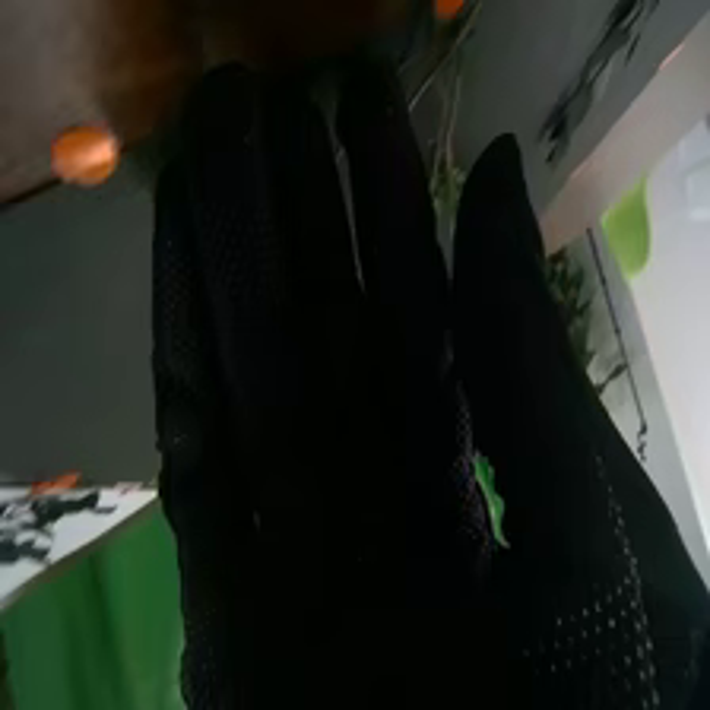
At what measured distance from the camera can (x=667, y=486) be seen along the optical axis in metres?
2.58

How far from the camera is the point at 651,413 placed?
2599 mm

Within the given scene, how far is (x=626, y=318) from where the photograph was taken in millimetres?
2609

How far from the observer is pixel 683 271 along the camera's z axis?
248.2 centimetres

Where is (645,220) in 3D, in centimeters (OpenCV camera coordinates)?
(211.1, -54.9, 261.3)

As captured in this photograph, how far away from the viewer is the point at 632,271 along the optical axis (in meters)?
2.64

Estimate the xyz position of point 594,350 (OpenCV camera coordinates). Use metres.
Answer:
(1.856, -0.011, 2.797)

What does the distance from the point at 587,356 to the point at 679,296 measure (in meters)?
0.60

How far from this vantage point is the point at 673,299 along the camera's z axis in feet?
8.33

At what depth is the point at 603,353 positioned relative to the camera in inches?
108.12

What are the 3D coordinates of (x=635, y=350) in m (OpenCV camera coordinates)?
(2.045, -0.010, 2.619)

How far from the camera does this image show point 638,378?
2625mm

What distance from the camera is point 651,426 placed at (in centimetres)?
260.5
